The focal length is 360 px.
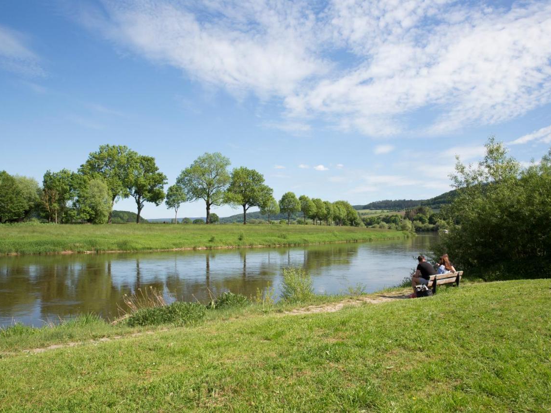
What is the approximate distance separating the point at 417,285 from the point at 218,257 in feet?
86.4

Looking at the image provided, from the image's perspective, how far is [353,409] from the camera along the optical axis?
14.6ft

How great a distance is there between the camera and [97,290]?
1996cm

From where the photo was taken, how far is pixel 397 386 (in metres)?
4.95

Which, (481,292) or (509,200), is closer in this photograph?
(481,292)

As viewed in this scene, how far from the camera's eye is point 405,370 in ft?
17.6

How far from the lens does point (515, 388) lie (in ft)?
15.6

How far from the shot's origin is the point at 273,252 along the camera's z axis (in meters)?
44.8

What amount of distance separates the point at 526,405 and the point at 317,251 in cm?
4340

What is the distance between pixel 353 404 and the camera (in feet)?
14.9

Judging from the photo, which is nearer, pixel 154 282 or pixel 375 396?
pixel 375 396

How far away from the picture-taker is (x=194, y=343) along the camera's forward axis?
7.25 meters

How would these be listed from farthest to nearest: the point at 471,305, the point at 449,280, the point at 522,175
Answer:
the point at 522,175
the point at 449,280
the point at 471,305

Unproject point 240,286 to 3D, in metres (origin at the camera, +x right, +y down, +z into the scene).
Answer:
(-2.08, 4.73, 21.35)

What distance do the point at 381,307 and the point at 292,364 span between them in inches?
192

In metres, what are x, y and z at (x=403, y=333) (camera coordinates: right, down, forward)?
(2.46, 2.43, 6.93)

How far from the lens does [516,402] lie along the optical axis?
4.53m

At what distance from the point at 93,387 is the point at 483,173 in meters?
26.0

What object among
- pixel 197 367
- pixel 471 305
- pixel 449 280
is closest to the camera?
pixel 197 367

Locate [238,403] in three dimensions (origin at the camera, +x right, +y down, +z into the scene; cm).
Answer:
(-47, 253, 465)

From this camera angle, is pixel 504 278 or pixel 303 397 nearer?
pixel 303 397

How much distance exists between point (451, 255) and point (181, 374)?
18596 mm

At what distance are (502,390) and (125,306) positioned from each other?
50.7 feet
